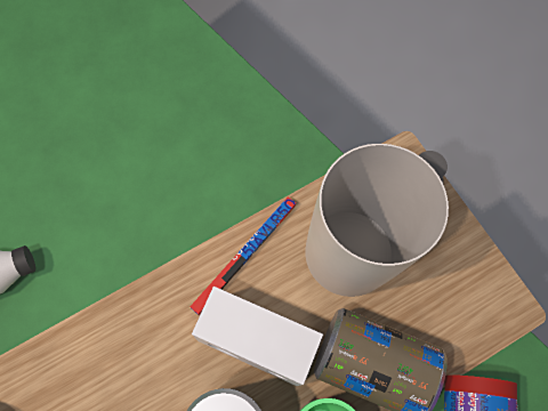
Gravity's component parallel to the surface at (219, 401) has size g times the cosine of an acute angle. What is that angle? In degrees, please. 90
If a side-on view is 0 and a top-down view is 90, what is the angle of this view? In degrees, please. 72
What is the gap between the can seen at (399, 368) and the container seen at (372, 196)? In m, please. 0.02
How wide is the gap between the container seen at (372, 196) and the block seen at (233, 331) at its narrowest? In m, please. 0.05
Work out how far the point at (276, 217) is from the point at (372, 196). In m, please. 0.11
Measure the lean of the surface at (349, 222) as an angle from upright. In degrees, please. 90
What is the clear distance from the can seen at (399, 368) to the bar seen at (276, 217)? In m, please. 0.11
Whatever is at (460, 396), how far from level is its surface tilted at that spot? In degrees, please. 52
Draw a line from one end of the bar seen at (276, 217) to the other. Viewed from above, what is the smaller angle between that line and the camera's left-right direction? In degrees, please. 50
